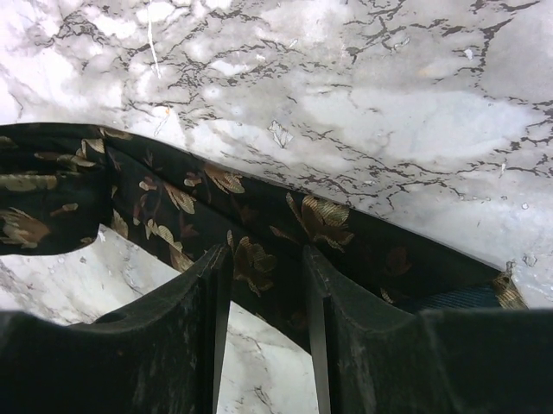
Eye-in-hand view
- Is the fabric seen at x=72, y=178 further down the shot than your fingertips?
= no
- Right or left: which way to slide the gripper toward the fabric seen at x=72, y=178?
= left
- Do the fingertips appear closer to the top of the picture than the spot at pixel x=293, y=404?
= yes
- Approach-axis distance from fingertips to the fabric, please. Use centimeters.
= 4.6
